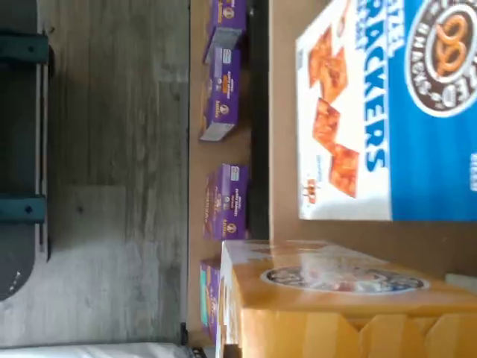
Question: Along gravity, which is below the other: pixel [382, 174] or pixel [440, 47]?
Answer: pixel [382, 174]

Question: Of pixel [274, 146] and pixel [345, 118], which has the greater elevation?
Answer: pixel [345, 118]

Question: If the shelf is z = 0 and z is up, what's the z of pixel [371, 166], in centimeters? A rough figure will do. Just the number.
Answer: 12

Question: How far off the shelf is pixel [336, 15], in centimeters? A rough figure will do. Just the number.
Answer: 8

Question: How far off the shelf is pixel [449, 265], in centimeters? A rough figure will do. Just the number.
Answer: 0

